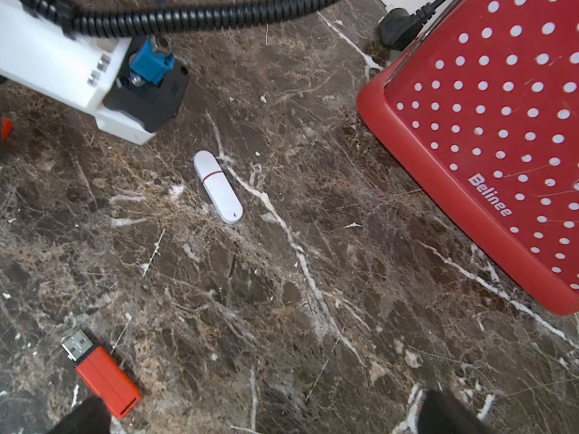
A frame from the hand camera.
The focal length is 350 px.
To push the red drive off the farther of the photo's left and right edges, which side of it do I poke, left or right?
Answer: Left.
To swap the red drive and the toaster, which way should someone at the camera slide the red drive, left or right?
Answer: Right.
If you convert top-origin pixel y to y-up coordinates using y' = height - y, which has the smaller y', the red drive or the toaster?
Answer: The red drive.
On a centred gripper, which side is a bumper pad against the toaster least needed, right or left?
Answer: Left.
